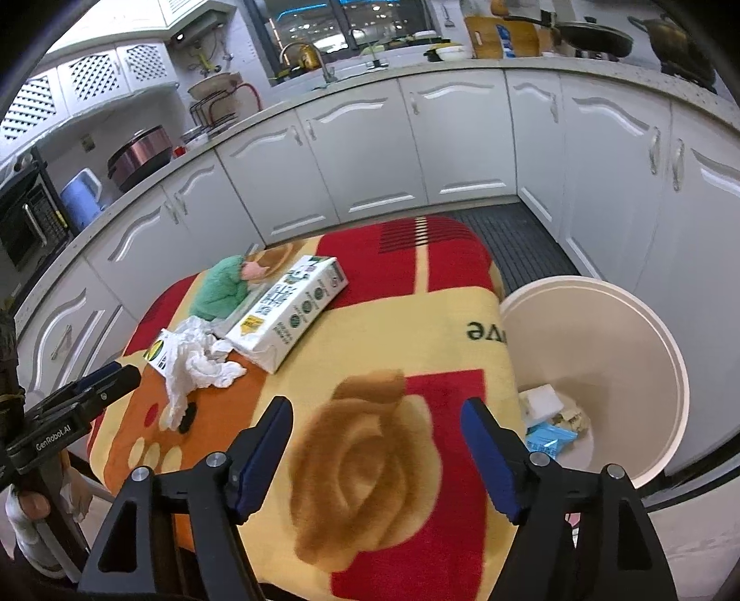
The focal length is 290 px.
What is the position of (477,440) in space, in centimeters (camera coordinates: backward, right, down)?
(-9.3, 3.8, 4.1)

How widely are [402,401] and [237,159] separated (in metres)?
1.426

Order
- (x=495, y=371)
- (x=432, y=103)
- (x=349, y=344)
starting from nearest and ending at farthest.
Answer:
(x=495, y=371) < (x=349, y=344) < (x=432, y=103)

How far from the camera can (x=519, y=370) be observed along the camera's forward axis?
0.392m

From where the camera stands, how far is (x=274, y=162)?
113.1cm

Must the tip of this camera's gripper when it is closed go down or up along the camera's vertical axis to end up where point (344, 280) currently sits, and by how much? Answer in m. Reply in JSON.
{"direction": "up", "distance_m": 0.083}

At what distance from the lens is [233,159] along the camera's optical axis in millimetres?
1098

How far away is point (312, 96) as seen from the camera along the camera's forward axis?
882 mm

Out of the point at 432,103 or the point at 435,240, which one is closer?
the point at 435,240

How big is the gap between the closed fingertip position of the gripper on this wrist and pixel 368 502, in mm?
69

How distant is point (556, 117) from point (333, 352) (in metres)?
0.982

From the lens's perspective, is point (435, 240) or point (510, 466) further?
point (435, 240)

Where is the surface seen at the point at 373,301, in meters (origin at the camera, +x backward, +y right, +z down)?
(-0.257, 0.002, -0.024)

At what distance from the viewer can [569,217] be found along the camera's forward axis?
0.756 metres

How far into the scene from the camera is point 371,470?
0.530 ft

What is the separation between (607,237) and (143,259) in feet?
4.611

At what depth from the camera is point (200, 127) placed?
1.120 meters

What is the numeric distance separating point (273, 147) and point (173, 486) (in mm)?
1396

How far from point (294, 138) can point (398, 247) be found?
3.691ft

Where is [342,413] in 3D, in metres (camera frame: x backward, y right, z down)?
(-0.194, -0.021, 0.060)

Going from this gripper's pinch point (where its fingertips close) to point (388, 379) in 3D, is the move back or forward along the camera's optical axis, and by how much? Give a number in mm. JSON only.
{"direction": "forward", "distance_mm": 72}

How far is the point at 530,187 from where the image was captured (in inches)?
39.87

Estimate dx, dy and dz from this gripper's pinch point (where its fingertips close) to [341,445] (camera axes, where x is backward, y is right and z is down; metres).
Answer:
(-0.049, -0.021, 0.042)

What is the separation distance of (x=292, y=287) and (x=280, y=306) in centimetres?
2.4

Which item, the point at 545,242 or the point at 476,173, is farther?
the point at 476,173

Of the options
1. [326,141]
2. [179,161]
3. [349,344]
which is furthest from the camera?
[326,141]

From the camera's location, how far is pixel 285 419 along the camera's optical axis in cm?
10.4
